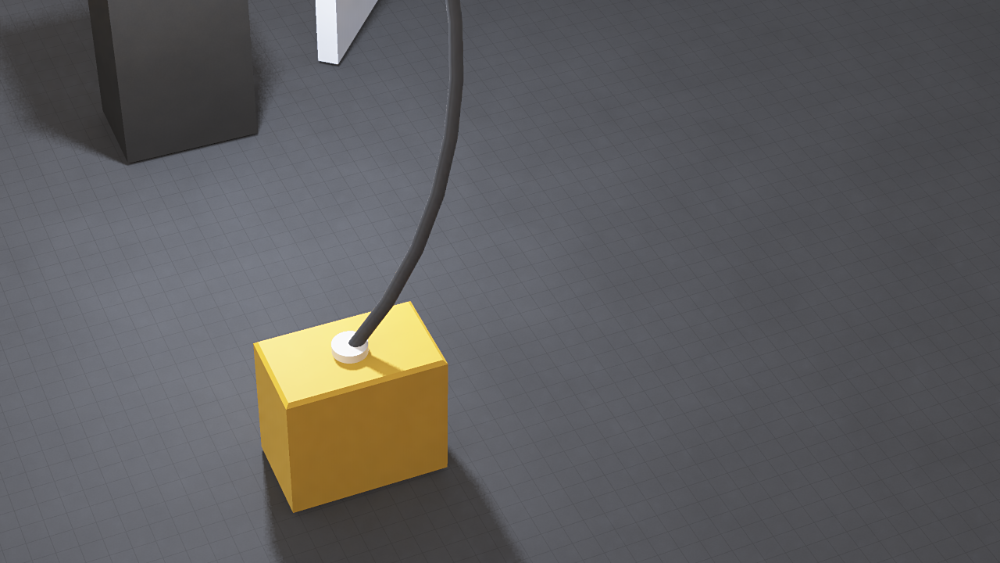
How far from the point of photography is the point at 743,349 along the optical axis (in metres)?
1.151

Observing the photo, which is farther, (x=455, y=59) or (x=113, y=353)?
(x=113, y=353)

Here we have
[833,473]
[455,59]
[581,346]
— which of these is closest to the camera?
[455,59]

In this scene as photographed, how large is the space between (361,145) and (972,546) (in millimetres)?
468

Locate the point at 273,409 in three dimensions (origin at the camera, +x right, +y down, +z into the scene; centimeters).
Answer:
(-11.5, 6.5, 102.6)

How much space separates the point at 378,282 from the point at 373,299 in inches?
0.58

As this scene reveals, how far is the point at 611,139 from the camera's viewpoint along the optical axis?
4.255 feet

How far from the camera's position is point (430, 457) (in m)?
1.063

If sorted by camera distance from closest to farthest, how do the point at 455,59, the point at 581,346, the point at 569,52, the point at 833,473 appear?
the point at 455,59
the point at 833,473
the point at 581,346
the point at 569,52

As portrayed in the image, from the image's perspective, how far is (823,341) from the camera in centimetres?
115.7

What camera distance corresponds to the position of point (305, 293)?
3.868 feet

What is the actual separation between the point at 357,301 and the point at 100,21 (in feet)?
0.781

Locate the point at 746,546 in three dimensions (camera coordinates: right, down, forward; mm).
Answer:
(126, 136, 1039)

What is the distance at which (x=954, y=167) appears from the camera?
50.48 inches

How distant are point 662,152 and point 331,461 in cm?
36.1

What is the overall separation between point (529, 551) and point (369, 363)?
0.414 feet

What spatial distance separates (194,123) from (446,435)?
1.047 ft

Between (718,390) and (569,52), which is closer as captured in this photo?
(718,390)

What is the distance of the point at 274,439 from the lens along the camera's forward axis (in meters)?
1.044

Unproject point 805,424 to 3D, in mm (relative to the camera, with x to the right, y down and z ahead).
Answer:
(166, 78, 1106)

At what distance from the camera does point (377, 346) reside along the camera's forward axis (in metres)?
1.030

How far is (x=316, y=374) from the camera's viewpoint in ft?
3.327

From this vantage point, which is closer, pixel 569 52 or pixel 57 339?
pixel 57 339
